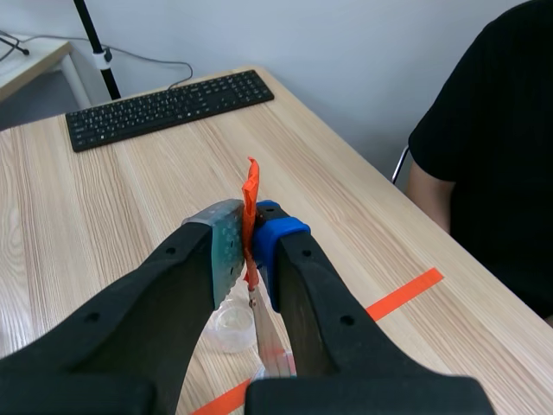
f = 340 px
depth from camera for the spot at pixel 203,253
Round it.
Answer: 10 centimeters
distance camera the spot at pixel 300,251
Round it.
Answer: 9 centimeters
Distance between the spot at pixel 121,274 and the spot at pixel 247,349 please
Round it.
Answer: 21 centimeters
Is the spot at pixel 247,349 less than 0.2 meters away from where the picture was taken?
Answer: no
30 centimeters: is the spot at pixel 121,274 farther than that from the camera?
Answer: yes
